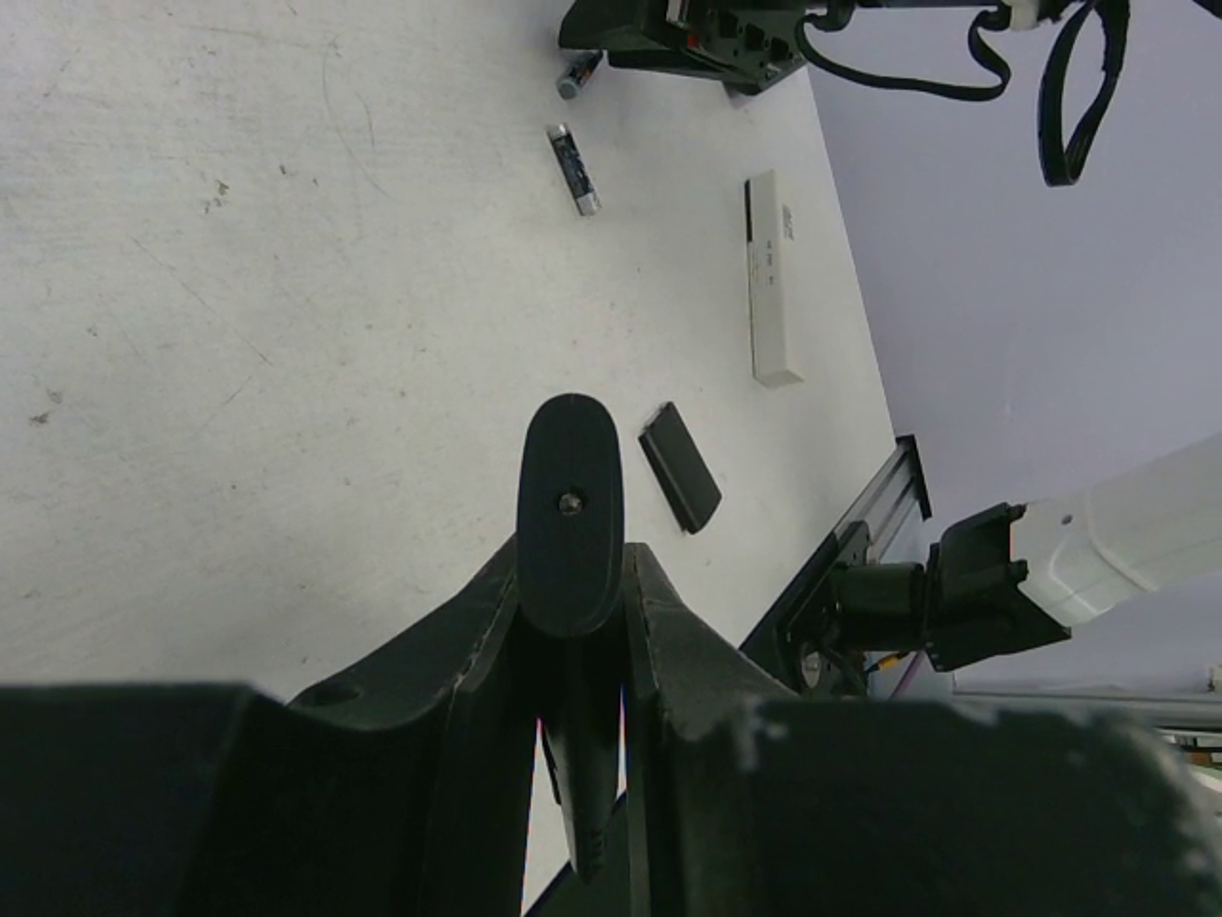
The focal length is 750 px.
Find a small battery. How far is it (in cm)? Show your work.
Pixel: (562, 138)
Edges: (555, 124), (592, 214)
Apparent size = sqrt((592 - 555)^2 + (214 - 124)^2) = 97 px
Physical size: about 4.4 cm
Depth = focal length * physical size / apparent size = 750 * 4.4 / 97 = 34.0 cm
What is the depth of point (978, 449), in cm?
75.0
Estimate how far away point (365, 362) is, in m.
0.252
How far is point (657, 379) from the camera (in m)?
0.402
